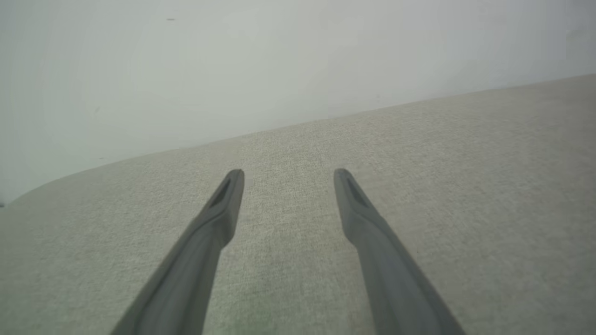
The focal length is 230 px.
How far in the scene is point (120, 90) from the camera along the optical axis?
44.0cm

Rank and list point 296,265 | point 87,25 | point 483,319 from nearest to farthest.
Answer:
point 483,319 < point 296,265 < point 87,25

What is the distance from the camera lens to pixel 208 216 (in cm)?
7.9

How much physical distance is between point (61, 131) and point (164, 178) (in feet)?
1.374

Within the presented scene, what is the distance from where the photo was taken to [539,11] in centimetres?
45.7

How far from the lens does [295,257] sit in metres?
0.143

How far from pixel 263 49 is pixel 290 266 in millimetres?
408

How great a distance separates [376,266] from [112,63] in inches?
21.78

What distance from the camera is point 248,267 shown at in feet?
0.470

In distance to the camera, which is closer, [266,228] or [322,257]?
[322,257]

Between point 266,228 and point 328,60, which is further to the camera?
point 328,60

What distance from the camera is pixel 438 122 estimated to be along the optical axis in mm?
265

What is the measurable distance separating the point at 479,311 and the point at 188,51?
20.09 inches

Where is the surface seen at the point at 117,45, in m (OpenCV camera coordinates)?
(-0.330, -0.208, 0.400)

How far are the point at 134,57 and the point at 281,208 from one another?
17.21 inches

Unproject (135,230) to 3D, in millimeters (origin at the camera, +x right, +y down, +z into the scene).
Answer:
(-140, 61, 192)

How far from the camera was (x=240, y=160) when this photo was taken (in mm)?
269

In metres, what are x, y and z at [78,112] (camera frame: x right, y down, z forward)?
(-0.459, -0.096, 0.453)

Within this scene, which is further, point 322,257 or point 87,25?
point 87,25

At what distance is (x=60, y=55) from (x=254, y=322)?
0.576m

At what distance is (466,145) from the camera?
21.2cm

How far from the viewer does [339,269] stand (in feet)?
0.433

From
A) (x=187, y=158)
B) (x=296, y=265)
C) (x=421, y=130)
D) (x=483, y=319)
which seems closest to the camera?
(x=483, y=319)
